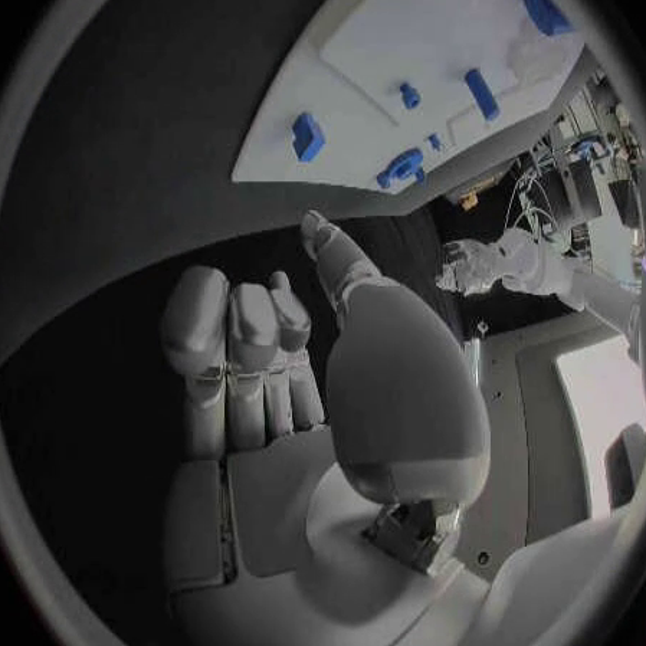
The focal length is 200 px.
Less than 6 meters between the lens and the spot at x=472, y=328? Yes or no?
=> Yes.
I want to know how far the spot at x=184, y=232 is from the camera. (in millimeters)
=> Estimated at 173 millimeters.
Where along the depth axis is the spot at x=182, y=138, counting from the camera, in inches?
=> Estimated at 3.3 inches.
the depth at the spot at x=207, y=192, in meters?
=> Estimated at 0.144 meters.
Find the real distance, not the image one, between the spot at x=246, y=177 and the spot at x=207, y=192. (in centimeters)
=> Estimated: 3.8 centimeters.
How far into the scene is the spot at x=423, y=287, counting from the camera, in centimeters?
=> The depth is 161.1 centimeters.
